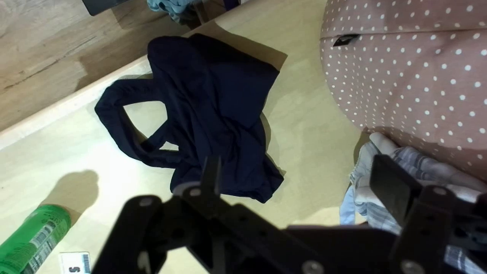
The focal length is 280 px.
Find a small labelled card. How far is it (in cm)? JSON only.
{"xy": [75, 262], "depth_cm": 53.7}
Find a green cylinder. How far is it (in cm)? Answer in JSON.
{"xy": [38, 236], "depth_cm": 42.4}
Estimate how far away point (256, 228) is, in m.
0.087
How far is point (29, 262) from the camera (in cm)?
38.8
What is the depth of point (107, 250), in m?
0.083
